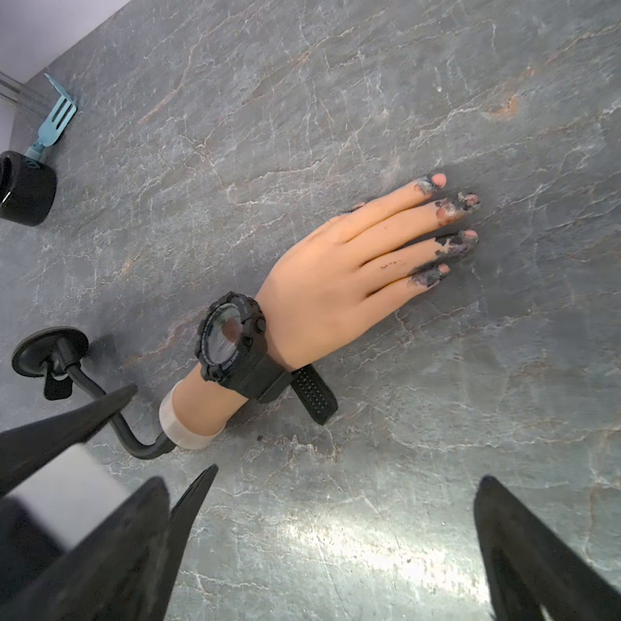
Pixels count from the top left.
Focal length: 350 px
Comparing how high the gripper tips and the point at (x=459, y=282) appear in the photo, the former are lower.
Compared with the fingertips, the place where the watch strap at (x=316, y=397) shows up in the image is higher.
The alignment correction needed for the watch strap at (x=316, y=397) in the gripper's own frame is 0.2 centimetres to the left and 7.2 centimetres down.
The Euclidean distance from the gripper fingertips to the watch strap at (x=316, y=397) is 14.2 centimetres.
